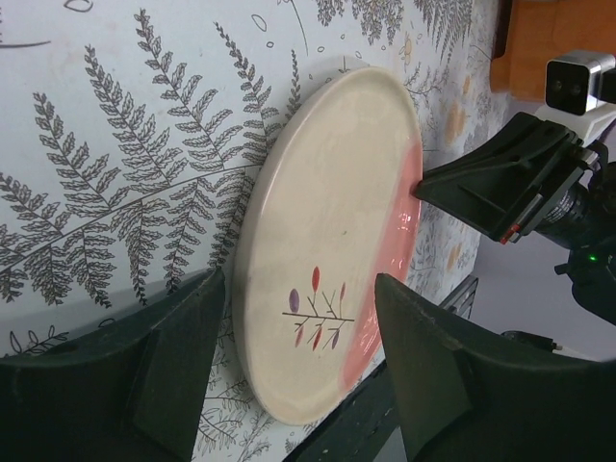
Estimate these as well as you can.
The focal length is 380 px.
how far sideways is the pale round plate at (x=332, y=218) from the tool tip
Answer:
Right by 1.9 cm.
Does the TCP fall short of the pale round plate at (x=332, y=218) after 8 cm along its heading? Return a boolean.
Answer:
False
